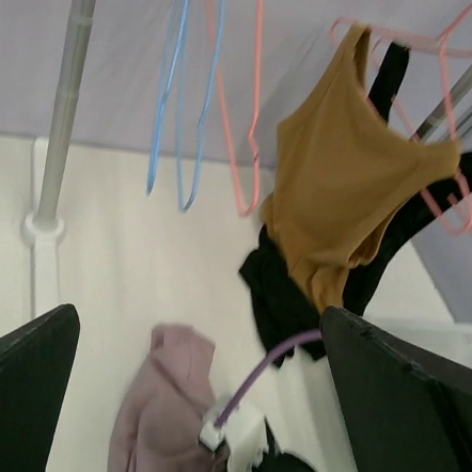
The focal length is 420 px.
**Quick one: is the grey garment at (158, 465) leftward of the tool tip?
[A] Yes [B] No**
A

**how far forward along the gripper's axis is the grey garment at (158, 465) relative to the finger tips
[A] 1.7 centimeters [B] 4.8 centimeters [C] 8.1 centimeters [D] 2.8 centimeters**
B

